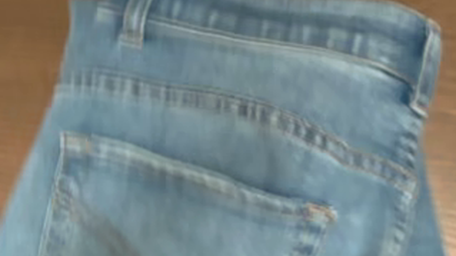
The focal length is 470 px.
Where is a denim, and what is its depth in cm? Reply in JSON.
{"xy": [217, 219], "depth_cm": 28.5}
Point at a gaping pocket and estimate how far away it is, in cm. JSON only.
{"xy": [176, 252], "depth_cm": 28.0}
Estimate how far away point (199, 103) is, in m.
0.300
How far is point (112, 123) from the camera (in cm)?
29.6
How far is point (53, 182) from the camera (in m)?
0.286
